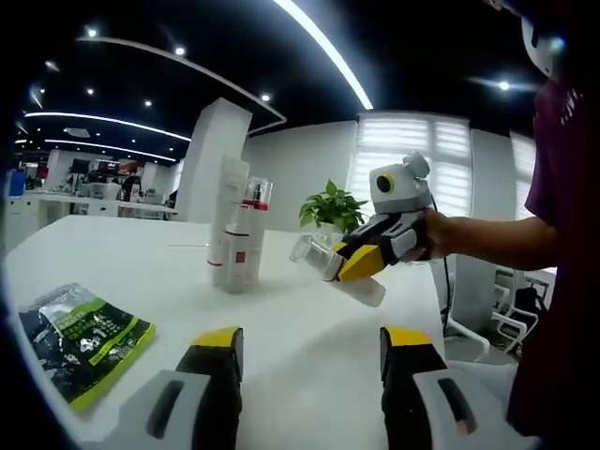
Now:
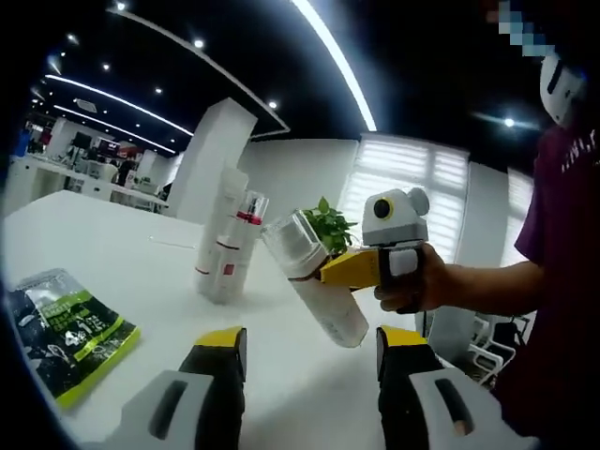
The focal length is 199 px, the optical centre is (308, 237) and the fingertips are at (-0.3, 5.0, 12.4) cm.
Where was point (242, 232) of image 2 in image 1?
[249, 218]
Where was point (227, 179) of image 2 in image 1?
[228, 169]
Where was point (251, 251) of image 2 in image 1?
[262, 237]
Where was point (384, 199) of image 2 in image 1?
[384, 175]
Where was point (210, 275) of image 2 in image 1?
[223, 266]
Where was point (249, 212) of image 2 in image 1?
[255, 198]
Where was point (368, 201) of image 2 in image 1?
[371, 176]
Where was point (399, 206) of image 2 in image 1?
[400, 180]
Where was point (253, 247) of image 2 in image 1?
[263, 232]
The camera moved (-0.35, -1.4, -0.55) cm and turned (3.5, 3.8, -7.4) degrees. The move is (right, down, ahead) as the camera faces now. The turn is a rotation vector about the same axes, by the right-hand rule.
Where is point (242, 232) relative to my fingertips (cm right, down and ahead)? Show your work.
Match in image 1: (249, 218)
Lens distortion: small
Without the rotation = (249, 218) rotated by (-3.5, -3.8, 7.4) degrees = (237, 221)
Parallax in y = 221 − 232 = -11 px
Pixels from centre = 221 − 237 = -16 px
Depth = (focal length × move down − pixels from centre × move ahead) / parallax = (199 × (-1.4) − (-16) × (-0.55)) / (-11) = (-278.6 − 8.8) / (-11) = -287.4 / (-11) = 26.1 cm
Right of the camera ≈ -9.1 cm
Down from the camera ≈ -0.7 cm
From the fingertips = (right, down, depth) − fingertips = (-9.1, -0.7, 26.1) − (-0.3, 5.0, 12.4) = (-8.8, -5.7, 13.7) cm
Between the fingers? no
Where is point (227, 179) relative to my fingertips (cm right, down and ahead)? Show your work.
Match in image 1: (228, 169)
Lens distortion: too large to triangulate
Depth by eye ≈ 24.7 cm
Right of the camera ≈ -11.1 cm
Down from the camera ≈ -7.9 cm
From the fingertips = (right, down, depth) − fingertips = (-11.1, -7.9, 24.7) − (-0.3, 5.0, 12.4) = (-10.8, -12.9, 12.3) cm
Between the fingers? no
